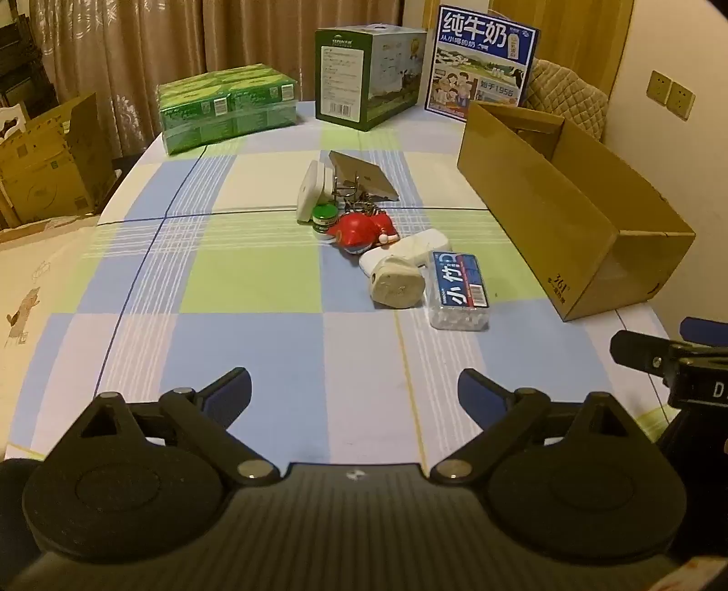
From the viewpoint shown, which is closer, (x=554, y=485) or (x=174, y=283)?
(x=554, y=485)

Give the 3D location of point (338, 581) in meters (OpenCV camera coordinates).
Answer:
(-0.002, 0.041, 0.035)

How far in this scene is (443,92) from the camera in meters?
0.683

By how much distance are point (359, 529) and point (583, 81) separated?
3.557ft

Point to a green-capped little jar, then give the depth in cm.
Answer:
(324, 219), 38.0 cm

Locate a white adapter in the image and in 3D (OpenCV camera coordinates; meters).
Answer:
[309,191], at (-0.053, -0.113, 0.378)

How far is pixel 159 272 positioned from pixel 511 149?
45.5 centimetres

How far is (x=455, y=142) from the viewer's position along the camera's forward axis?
2.029 feet

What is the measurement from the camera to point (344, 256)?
1.249ft

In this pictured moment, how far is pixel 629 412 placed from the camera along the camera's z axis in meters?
0.253

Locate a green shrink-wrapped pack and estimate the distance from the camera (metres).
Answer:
(227, 106), 0.520 metres

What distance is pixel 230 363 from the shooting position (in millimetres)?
280

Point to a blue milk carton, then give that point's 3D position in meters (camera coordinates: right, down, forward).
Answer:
[482, 62], at (0.276, -0.498, 0.582)

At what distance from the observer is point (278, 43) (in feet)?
3.942

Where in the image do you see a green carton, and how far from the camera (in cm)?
[364,77], 53.1 cm

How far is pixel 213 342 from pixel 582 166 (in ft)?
2.025

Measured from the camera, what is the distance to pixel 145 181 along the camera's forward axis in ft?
1.564

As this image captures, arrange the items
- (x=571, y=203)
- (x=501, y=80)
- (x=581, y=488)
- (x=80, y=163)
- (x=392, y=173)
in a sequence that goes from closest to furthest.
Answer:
(x=581, y=488), (x=571, y=203), (x=392, y=173), (x=501, y=80), (x=80, y=163)

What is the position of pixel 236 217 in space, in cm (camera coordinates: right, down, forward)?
(-15.5, -9.4, 41.8)

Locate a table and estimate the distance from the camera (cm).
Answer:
(255, 282), 34.7 cm

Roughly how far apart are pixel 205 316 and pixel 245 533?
0.300 metres

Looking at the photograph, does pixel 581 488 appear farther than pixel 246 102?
No

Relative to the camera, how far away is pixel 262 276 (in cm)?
35.3
